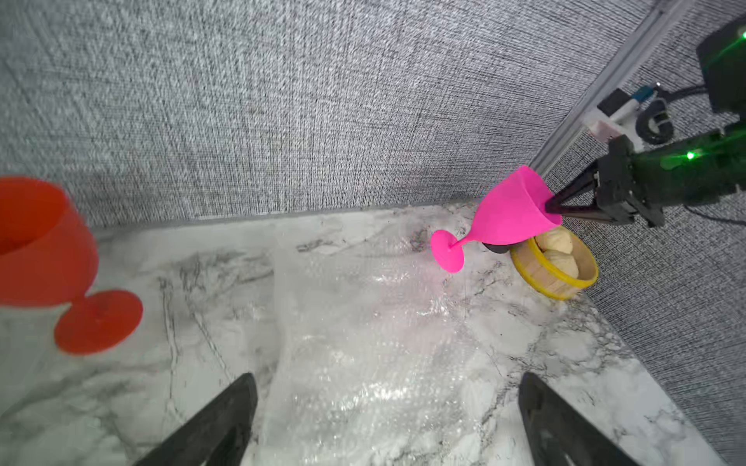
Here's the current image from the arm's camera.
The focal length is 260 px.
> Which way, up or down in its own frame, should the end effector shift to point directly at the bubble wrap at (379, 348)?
down
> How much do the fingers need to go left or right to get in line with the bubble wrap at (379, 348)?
left: 3 mm
